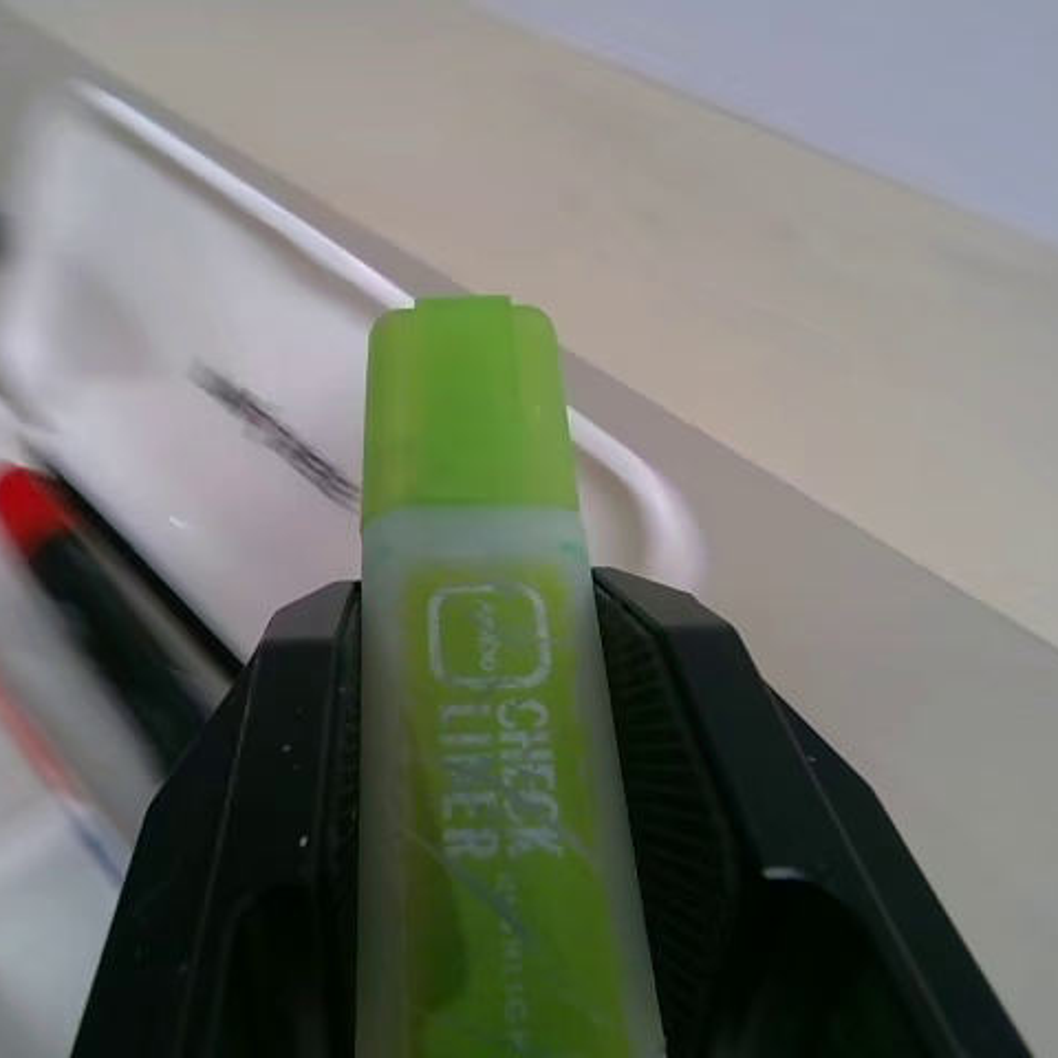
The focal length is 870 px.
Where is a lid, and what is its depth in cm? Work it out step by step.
Position in the image: (468, 413)
Opposite edges: (366, 411), (562, 399)
Apparent size = √((562 − 366)² + (411 − 399)²) = 196 px
Actual size ≈ 2.3 cm
Distance from the camera = focal length × actual size / apparent size = 870 × 2.3 / 196 = 10.2 cm
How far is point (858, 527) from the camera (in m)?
0.310
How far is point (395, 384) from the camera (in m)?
0.103
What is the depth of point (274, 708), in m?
0.070
